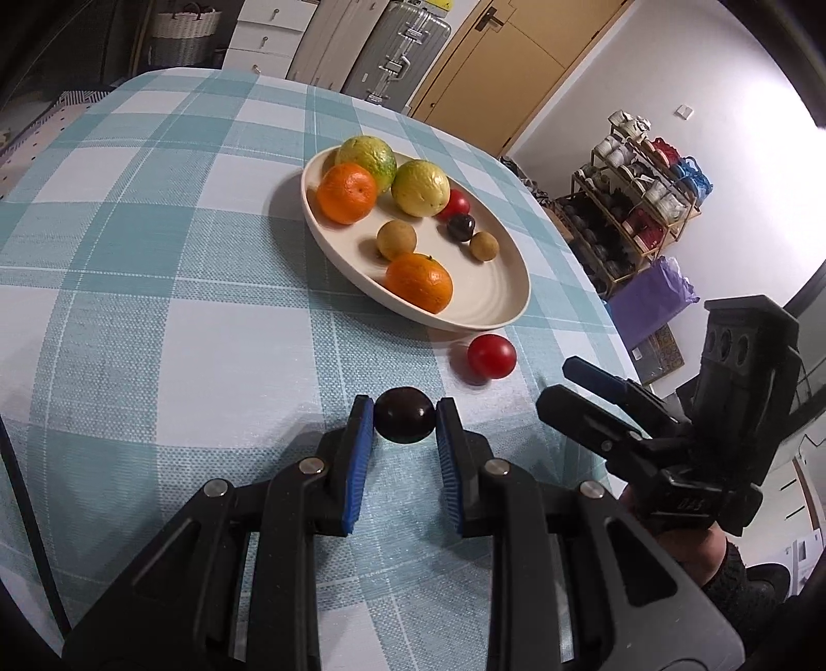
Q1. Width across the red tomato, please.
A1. Roughly 0.036 m.

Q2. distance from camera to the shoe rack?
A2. It's 1.383 m away.

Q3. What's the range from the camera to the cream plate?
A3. The depth is 0.268 m.

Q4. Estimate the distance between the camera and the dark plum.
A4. Maybe 0.128 m.

